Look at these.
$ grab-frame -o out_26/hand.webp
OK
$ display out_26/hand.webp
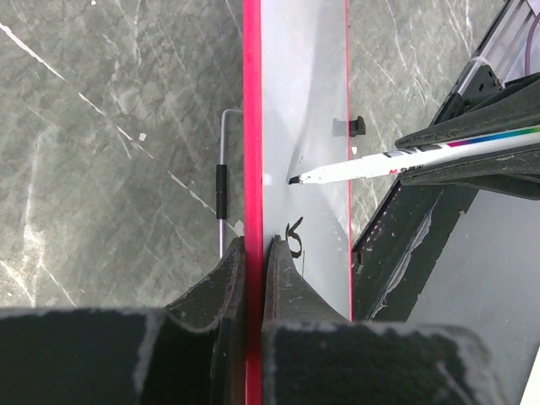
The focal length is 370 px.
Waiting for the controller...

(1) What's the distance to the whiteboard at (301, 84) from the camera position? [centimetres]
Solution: The camera sees the whiteboard at (301, 84) at a depth of 18.4 centimetres.
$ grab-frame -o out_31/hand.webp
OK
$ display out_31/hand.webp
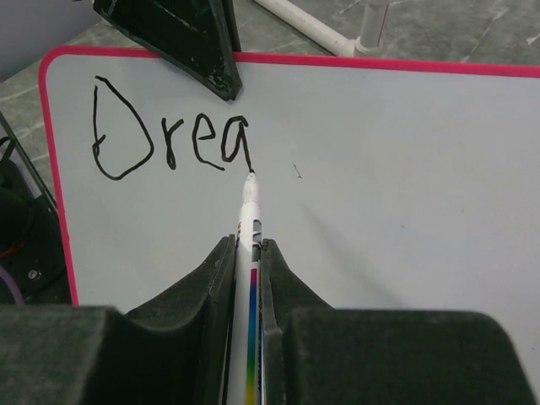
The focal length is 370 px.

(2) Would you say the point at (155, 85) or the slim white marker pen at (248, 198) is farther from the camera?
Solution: Of the pair the point at (155, 85) and the slim white marker pen at (248, 198), the one farther out is the point at (155, 85).
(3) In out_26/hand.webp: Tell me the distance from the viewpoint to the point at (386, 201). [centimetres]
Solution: The point at (386, 201) sits 46.8 centimetres from the camera.
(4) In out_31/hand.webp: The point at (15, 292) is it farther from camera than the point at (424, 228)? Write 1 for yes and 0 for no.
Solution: 1
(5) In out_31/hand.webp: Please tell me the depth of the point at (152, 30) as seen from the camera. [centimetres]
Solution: The point at (152, 30) is at a depth of 20.1 centimetres.
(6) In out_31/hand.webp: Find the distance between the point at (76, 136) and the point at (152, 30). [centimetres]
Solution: From the point at (76, 136) to the point at (152, 30) it is 9.7 centimetres.
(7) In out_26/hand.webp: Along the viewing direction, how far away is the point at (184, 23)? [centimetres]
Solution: The distance from the camera to the point at (184, 23) is 35.3 centimetres.
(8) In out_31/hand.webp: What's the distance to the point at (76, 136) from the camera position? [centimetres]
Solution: The estimated depth of the point at (76, 136) from the camera is 24.9 centimetres.
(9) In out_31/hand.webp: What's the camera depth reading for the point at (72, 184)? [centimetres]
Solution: The point at (72, 184) has a depth from the camera of 26.0 centimetres.
